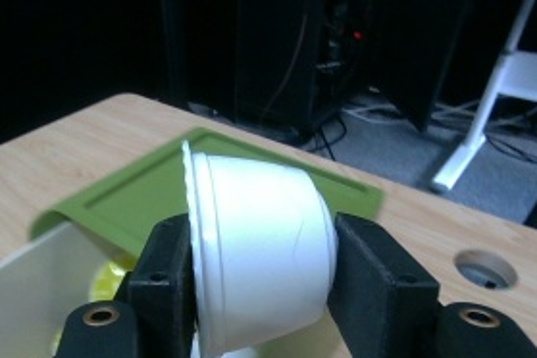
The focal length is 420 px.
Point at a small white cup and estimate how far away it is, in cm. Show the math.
Location: (264, 235)
Opposite edges: (193, 253), (335, 241)
Size in pixels = sqrt((335 - 193)^2 + (253 - 241)^2) = 143 px
Actual size ≈ 3.2 cm
Depth = focal length * actual size / size in pixels = 420 * 3.2 / 143 = 9.4 cm
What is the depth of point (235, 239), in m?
0.09
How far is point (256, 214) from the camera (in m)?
0.09
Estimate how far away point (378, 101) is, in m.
2.12
